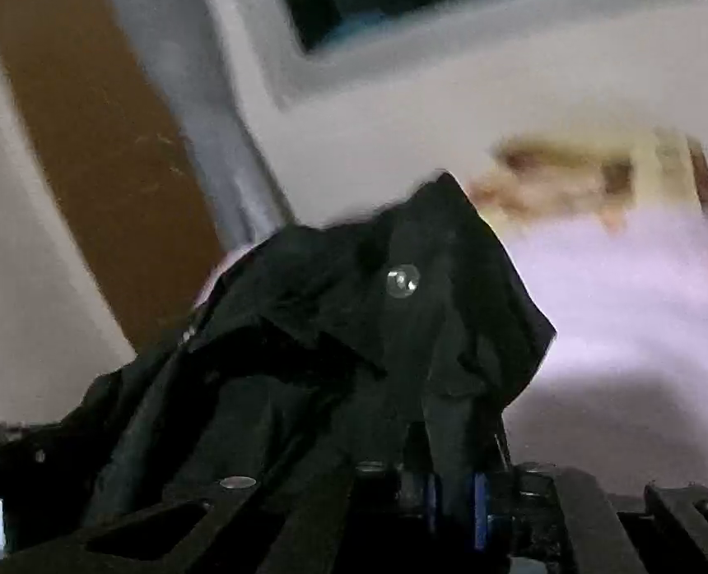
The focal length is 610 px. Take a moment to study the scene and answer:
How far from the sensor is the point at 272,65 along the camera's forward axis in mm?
1656

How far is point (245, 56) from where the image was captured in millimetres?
1668

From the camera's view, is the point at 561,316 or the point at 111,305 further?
the point at 111,305

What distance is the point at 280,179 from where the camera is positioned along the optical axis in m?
1.796

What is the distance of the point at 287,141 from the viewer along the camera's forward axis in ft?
5.700

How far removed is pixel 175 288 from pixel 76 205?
0.534 m

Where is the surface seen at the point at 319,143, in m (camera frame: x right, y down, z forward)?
(-0.104, -0.402, 1.702)

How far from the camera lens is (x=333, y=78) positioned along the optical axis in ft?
5.280

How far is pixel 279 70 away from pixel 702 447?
156.1 centimetres

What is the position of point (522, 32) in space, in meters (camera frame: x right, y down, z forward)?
(0.390, -0.620, 1.359)

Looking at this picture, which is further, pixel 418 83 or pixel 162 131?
pixel 162 131

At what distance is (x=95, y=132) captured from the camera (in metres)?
1.928

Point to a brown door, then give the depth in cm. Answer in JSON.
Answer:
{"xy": [73, 94], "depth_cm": 188.7}

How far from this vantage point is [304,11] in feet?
5.149

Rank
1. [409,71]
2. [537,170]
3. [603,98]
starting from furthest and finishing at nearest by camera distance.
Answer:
1. [409,71]
2. [603,98]
3. [537,170]

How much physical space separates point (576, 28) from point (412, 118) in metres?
0.485

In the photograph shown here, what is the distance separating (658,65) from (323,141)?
2.989 ft

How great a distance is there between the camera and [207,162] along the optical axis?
1685mm
